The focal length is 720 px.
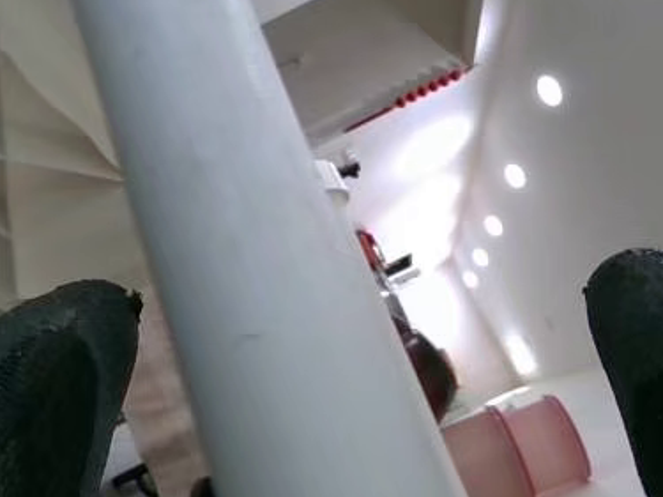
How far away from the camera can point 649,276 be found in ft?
0.295

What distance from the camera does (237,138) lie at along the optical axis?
4.69 inches

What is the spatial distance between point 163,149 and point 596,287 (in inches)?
2.83

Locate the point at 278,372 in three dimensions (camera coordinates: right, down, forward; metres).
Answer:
(-0.008, 0.019, 0.108)

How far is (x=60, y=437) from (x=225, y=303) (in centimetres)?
4.1

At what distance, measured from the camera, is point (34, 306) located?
86 millimetres

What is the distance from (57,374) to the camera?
0.249 feet

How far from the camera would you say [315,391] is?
0.107 metres

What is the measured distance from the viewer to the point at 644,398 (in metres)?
0.088

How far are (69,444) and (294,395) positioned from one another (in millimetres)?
37

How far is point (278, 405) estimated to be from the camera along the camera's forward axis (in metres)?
0.108

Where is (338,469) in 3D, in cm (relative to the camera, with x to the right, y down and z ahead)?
(0.1, 3.2, 10.4)

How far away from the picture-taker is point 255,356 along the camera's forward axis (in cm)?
11.0

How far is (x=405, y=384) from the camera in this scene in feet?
0.380

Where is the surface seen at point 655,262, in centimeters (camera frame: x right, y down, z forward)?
(4.1, 0.2, 9.3)
